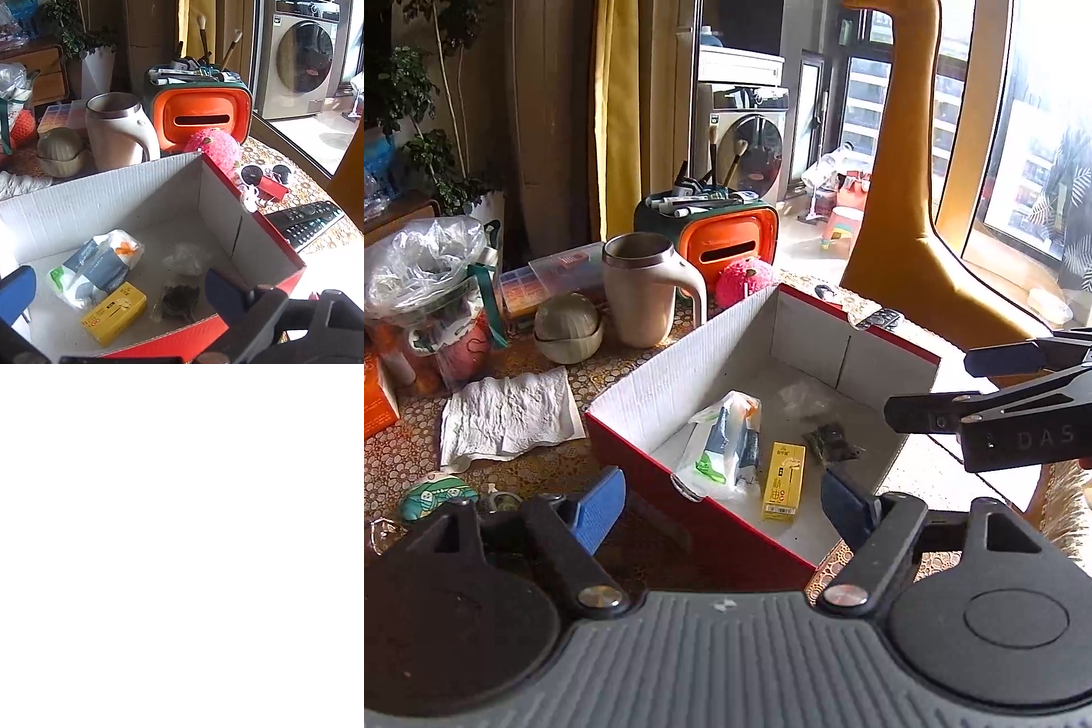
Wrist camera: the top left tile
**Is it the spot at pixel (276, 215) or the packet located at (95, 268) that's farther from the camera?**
spot at pixel (276, 215)

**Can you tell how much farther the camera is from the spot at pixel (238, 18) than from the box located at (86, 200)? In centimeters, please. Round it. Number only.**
107

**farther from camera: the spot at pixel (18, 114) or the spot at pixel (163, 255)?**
spot at pixel (18, 114)

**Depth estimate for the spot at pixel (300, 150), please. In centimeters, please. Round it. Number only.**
143

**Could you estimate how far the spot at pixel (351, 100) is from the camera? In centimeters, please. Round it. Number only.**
219

